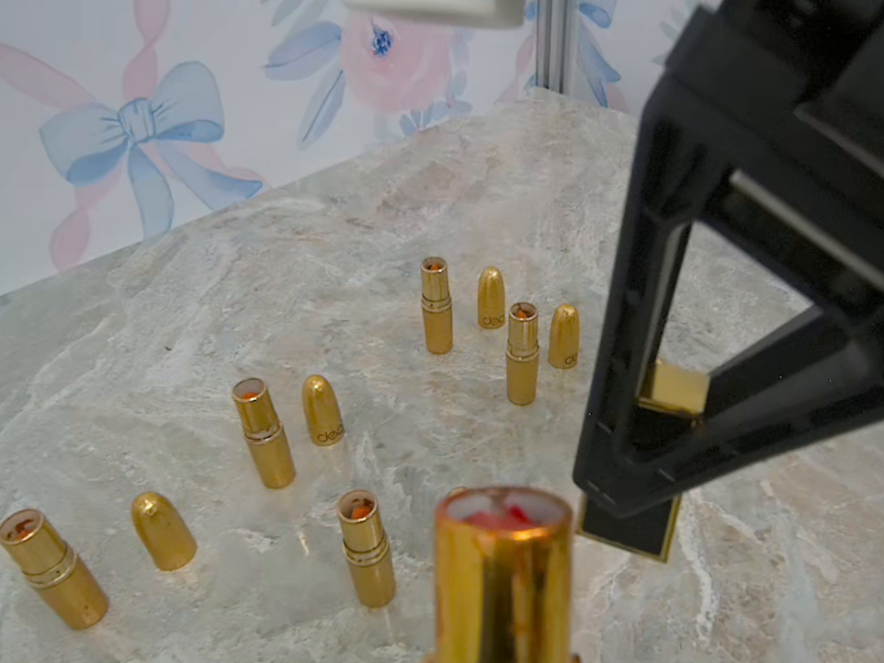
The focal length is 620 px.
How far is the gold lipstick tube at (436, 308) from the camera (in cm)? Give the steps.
Actual span ≈ 6.0 cm
Edges: (433, 256), (439, 353)
Span in pixels = √((439 - 433)² + (353 - 256)²) = 97 px
Distance = focal length × actual span / span in pixels = 620 × 6.0 / 97 = 38.4 cm
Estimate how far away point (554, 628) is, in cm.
7.3
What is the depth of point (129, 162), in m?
0.509
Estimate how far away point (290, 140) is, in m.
0.601
